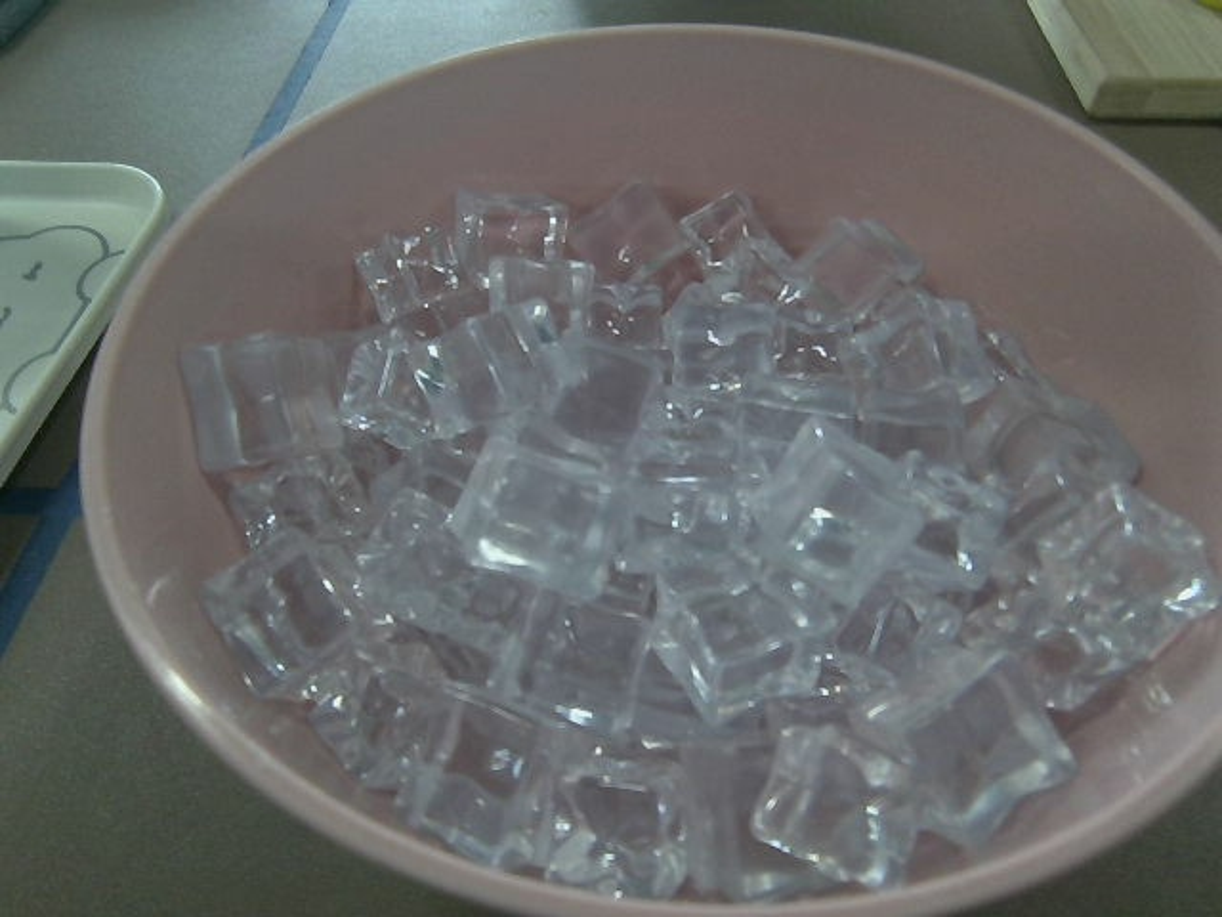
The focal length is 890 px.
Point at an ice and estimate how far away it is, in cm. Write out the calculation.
Location: (260, 390)
Edge pixels: (191, 412), (335, 384)
Apparent size = √((335 − 191)² + (412 − 384)²) = 147 px
Actual size ≈ 3.1 cm
Depth = focal length × actual size / apparent size = 890 × 3.1 / 147 = 18.8 cm
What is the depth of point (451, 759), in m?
0.14
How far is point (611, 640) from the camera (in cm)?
16.0
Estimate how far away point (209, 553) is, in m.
0.15
